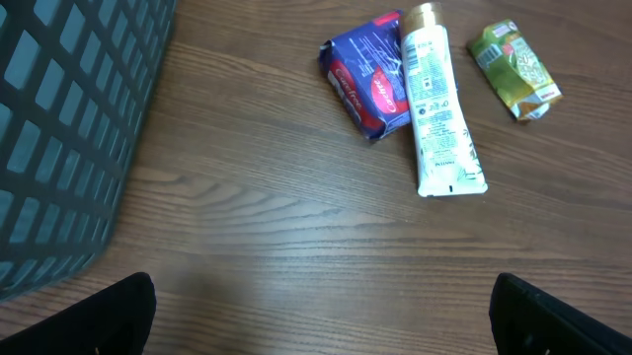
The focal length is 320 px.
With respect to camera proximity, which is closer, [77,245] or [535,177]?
[77,245]

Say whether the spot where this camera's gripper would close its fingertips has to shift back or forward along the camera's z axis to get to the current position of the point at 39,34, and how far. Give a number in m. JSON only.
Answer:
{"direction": "forward", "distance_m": 0.067}

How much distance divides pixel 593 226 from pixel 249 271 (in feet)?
1.499

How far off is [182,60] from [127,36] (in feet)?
0.416

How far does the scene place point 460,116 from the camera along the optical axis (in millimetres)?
342

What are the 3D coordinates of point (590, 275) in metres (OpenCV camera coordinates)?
(0.352, 0.126, 0.411)

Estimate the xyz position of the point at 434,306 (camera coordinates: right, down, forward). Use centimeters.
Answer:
(13.5, 14.8, 36.8)

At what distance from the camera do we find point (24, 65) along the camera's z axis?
0.515 ft

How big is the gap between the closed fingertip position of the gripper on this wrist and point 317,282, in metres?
0.269

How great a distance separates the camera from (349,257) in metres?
0.364

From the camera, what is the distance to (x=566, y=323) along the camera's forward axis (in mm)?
64

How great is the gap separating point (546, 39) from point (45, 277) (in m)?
0.675

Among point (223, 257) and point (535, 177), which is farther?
point (535, 177)

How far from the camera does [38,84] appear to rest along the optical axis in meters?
0.169

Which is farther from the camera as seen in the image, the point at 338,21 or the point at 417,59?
the point at 338,21

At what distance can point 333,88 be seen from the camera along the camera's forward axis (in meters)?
0.410

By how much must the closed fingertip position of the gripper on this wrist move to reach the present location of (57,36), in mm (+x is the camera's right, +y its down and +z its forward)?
(-143, -112, 81)

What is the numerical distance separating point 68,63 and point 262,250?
0.771 ft

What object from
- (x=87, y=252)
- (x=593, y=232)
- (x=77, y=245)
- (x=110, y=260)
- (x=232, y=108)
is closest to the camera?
(x=77, y=245)

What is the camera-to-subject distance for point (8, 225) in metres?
0.169

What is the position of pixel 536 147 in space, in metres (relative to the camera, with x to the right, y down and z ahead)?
(0.306, -0.043, 0.444)

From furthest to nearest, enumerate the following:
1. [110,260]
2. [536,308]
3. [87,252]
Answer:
[110,260] > [87,252] > [536,308]

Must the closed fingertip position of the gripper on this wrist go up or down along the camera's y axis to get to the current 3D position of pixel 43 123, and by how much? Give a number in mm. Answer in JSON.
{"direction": "up", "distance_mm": 65}

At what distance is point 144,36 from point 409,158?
0.315 m

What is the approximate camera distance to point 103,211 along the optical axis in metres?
0.285

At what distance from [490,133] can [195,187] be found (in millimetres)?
387

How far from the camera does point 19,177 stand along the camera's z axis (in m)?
0.170
